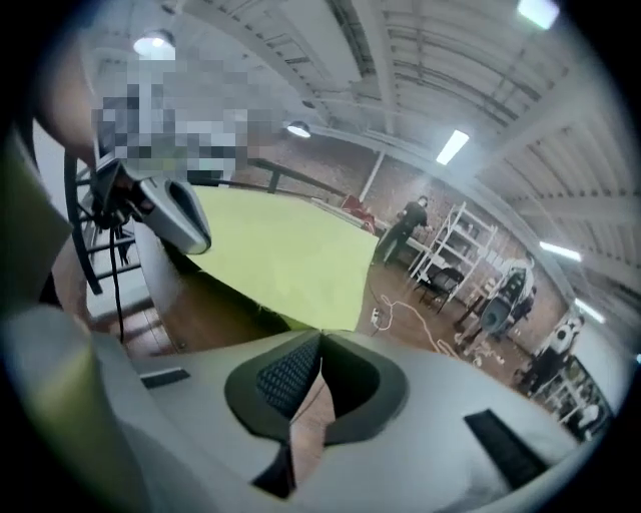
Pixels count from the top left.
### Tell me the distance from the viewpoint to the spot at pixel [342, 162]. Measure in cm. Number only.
400.2

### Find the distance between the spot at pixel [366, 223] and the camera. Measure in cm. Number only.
172.1

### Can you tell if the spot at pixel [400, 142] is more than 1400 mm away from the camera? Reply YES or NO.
YES

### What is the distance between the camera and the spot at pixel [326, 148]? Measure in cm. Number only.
410.7

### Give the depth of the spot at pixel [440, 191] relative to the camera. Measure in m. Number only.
3.116

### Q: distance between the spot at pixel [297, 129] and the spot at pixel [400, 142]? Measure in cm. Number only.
227.7

